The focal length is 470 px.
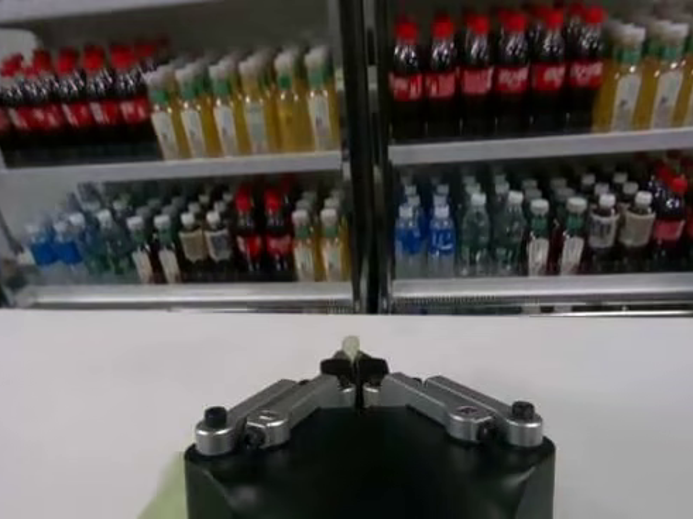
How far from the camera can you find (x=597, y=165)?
1196 millimetres

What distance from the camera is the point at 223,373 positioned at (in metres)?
0.322

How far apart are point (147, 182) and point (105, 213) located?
0.203 meters

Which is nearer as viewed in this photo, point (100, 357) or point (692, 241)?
point (100, 357)

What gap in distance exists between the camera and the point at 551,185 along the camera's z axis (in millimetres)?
1142

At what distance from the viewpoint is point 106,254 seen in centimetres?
123.3

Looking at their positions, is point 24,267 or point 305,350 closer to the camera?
point 305,350

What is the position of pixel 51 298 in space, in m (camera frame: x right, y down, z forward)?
(-0.788, 0.104, 1.232)

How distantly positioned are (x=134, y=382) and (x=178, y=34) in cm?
119.1

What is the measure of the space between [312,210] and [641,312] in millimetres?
794

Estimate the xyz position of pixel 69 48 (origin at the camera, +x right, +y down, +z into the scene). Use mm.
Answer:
(-767, -584, 1285)

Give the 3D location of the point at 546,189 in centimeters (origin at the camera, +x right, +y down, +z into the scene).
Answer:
(49.4, -17.2, 115.7)

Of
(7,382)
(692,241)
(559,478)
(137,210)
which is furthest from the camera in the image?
(137,210)

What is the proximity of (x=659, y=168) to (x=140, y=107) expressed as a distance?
1.205m

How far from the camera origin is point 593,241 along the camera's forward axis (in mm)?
1058

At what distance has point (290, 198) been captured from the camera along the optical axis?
1185 millimetres

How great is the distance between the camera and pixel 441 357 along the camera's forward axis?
0.316 meters

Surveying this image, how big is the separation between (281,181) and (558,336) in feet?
3.347

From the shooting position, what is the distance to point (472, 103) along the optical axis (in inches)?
39.03

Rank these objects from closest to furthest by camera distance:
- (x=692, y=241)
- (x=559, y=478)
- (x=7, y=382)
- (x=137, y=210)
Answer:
(x=559, y=478) < (x=7, y=382) < (x=692, y=241) < (x=137, y=210)

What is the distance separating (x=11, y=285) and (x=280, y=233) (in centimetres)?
75.5

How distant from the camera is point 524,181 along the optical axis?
3.813 ft

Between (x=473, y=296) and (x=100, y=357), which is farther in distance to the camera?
(x=473, y=296)
